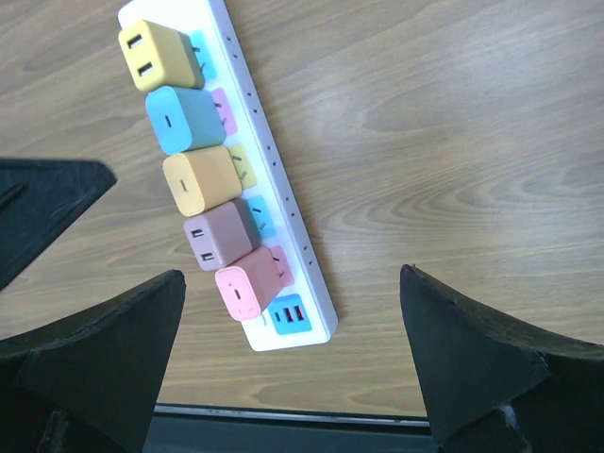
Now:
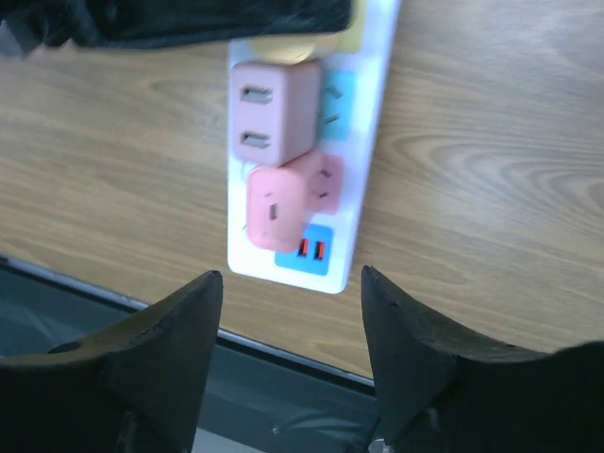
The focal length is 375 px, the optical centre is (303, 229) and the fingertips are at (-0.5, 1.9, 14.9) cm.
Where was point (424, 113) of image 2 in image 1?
[325, 199]
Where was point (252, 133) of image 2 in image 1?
[204, 254]
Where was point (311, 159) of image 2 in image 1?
[258, 254]
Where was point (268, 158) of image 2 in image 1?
[219, 264]
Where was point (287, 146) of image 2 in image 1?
[225, 253]
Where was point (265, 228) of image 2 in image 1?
[238, 307]
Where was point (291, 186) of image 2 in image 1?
[238, 274]
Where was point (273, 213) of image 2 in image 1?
[238, 295]
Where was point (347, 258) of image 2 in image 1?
[320, 311]
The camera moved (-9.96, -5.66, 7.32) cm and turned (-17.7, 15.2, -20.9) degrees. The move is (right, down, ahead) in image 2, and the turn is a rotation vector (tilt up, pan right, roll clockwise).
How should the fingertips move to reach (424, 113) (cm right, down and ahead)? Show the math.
Same point in image 1: (325, 199)
Lens distortion: small
Without the rotation = (325, 199) rotated by (17.7, -15.2, 20.9) degrees = (257, 68)
Shift in x = 257 − 424 = -167 px
Pixels from centre = 257 − 303 = -46 px
Depth = (focal length × move right − pixels from centre × move ahead) / shift = (375 × (-9.96) − (-46) × 7.32) / (-167) = (-3735 − (-336.72)) / (-167) = -3398.28 / (-167) = 20.3 cm
Right of the camera = (x − centre x) × depth / focal length = (424 − 303) × 20.3 / 375 = 6.6 cm
Down from the camera = (y − centre y) × depth / focal length = (113 − 229) × 20.3 / 375 = -6.3 cm
From the fingertips = (right, down, depth) − fingertips = (6.6, -6.3, 20.3) − (-0.5, 1.9, 14.9) = (7.1, -8.2, 5.4) cm
Would the fingertips close on that exact spot? no
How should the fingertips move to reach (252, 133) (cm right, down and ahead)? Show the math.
Same point in image 1: (204, 254)
Lens distortion: small
Without the rotation = (204, 254) rotated by (17.7, -15.2, 20.9) degrees = (101, 70)
Shift in x = 101 − 252 = -151 px
Pixels from centre = 101 − 303 = -202 px
Depth = (focal length × move right − pixels from centre × move ahead) / shift = (375 × (-9.96) − (-202) × 7.32) / (-151) = (-3735 − (-1478.64)) / (-151) = -2256.36 / (-151) = 14.9 cm
Right of the camera = (x − centre x) × depth / focal length = (252 − 303) × 14.9 / 375 = -2.0 cm
Down from the camera = (y − centre y) × depth / focal length = (133 − 229) × 14.9 / 375 = -3.8 cm
From the fingertips = (right, down, depth) − fingertips = (-2.0, -3.8, 14.9) − (-0.5, 1.9, 14.9) = (-1.5, -5.7, 0.0) cm
Would the fingertips close on that exact spot? no
